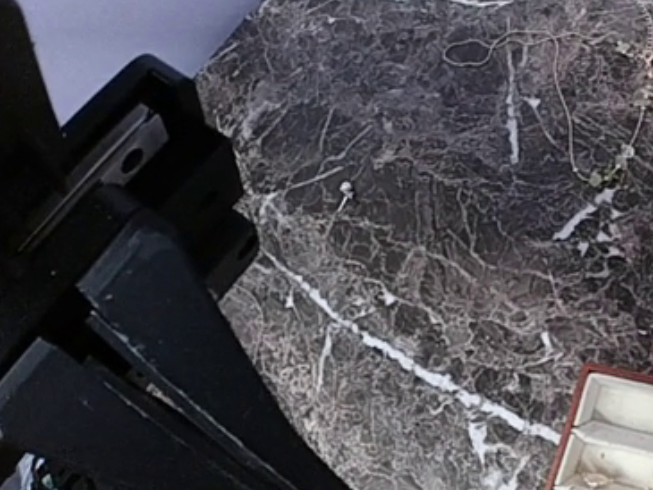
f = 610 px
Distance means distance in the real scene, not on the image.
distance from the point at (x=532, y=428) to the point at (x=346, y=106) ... 26.0 centimeters
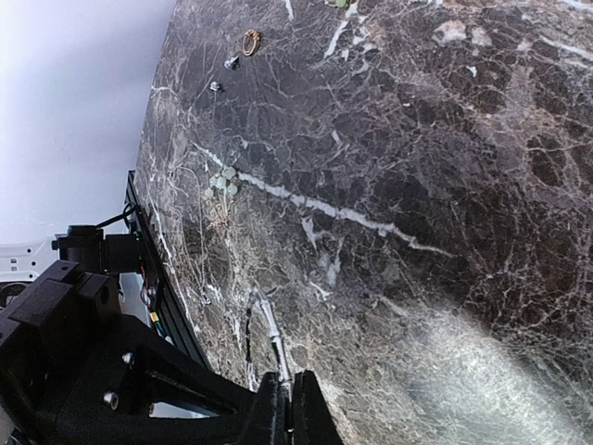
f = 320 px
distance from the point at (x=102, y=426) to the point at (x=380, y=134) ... 16.6 centimeters
